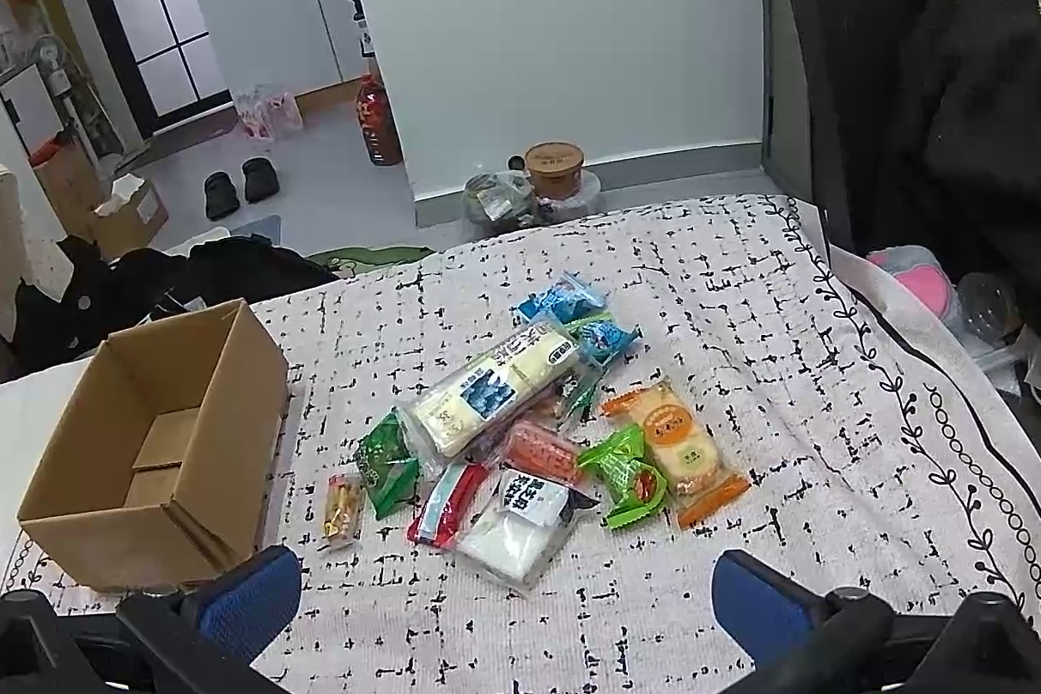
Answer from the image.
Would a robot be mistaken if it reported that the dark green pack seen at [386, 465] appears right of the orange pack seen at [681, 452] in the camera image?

yes

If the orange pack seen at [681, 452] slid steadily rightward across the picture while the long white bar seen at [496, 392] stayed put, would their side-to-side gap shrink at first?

no

